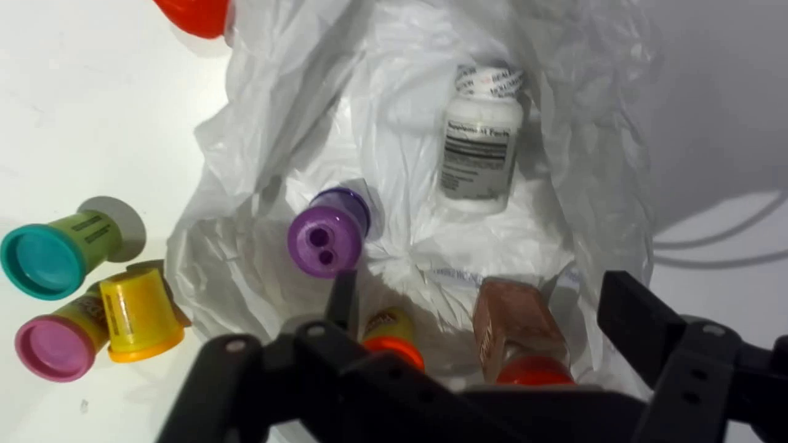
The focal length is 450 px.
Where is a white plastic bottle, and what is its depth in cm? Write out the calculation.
Location: (485, 112)
Edge pixels: (474, 213), (489, 67)
Span in the image = √((489 − 474)² + (213 − 67)²) = 147 px
True span ≈ 8.3 cm
Depth = focal length × true span ÷ span in the image = 450 × 8.3 ÷ 147 = 25.4 cm
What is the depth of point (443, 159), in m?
0.279
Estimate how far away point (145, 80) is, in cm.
29.7
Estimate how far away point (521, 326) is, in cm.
27.3
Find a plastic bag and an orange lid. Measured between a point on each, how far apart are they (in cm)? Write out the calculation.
Plastic bag: at (343, 63), depth ≈ 27.3 cm
Orange lid: at (532, 370), depth ≈ 24.2 cm
Gap across the image ≈ 20.5 cm
Depth gap = 27.3 − 24.2 = 3.1 cm
Total distance = √(gap across the image² + depth gap²) = √(20.5² + 3.1²) = 20.7 cm
